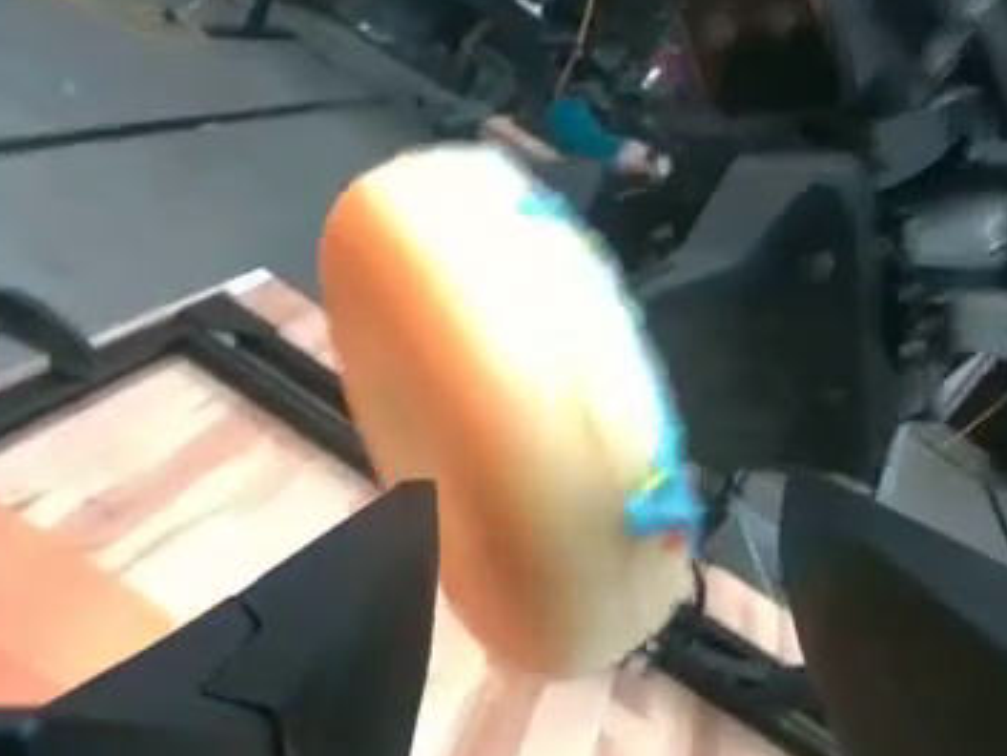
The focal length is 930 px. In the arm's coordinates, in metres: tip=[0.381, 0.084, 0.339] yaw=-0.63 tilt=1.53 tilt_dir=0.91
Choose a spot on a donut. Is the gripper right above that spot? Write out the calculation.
Donut: pixel (487, 425)
Going straight down, the gripper lands: below the picture
Gap right in the picture ≈ -0.016 m
Gap up in the picture ≈ 0.023 m
Picture right, in the arm's axes = (cos(yaw), sin(yaw)) = (cos(-0.63), sin(-0.63)) = (0.808, -0.589)
Picture up, in the arm's axes = (-sin(yaw), cos(yaw)) = (0.589, 0.808)
Move = gap right × picture right + gap up × picture up = -0.016 × (0.808, -0.589) + 0.023 × (0.589, 0.808) = (0.001, 0.028) m
New position = tip + move = (0.381, 0.084) + (0.001, 0.028) = (0.382, 0.112) m
Distance to move = √(0.001² + 0.028²) = 0.028 m
Lined up (within 0.02 m)? 0.028 ≥ 0.02, so no
